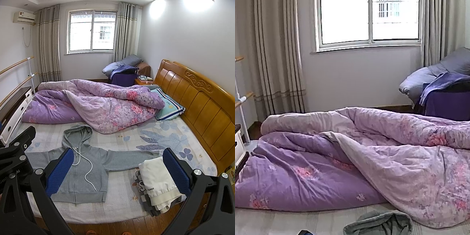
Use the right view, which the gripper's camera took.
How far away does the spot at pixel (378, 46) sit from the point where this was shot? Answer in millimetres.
3398 millimetres

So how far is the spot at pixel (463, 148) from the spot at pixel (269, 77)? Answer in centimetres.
311.9 centimetres

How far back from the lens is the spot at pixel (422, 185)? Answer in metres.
0.983 metres

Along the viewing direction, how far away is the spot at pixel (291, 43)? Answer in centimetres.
336.1 centimetres

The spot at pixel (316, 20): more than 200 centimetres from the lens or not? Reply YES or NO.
YES

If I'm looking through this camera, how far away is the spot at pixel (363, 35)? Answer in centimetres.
349.4 centimetres

